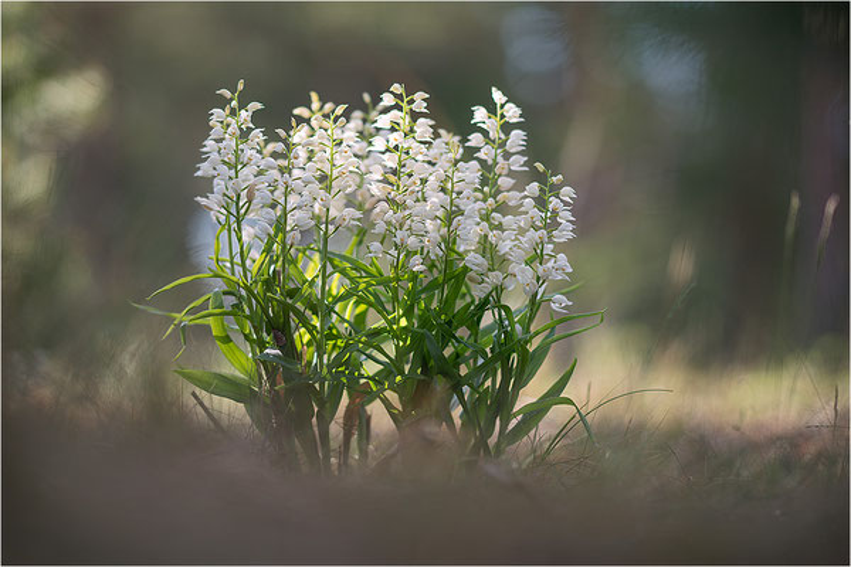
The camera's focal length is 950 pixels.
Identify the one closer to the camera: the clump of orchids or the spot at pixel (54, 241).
spot at pixel (54, 241)
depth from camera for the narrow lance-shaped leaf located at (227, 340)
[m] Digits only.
0.831
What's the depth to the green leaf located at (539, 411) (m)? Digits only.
0.831
